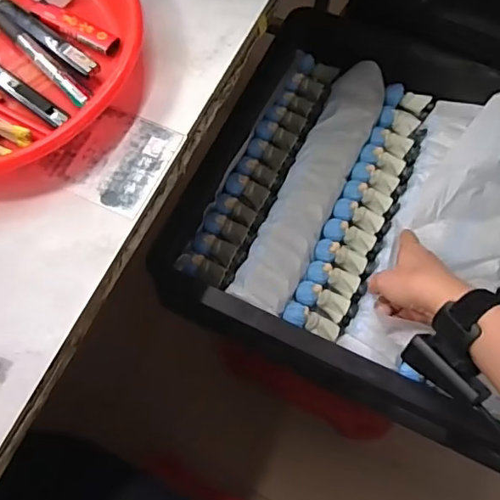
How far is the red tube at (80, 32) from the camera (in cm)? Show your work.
Opposite edges: (31, 8), (117, 48)
True size ≈ 7.9 cm
Apparent size = √((117 − 31)² + (48 − 8)²) = 95 px
Focal length ≈ 490 px
Distance from the camera = focal length × true size ÷ apparent size = 490 × 7.9 ÷ 95 = 40.7 cm
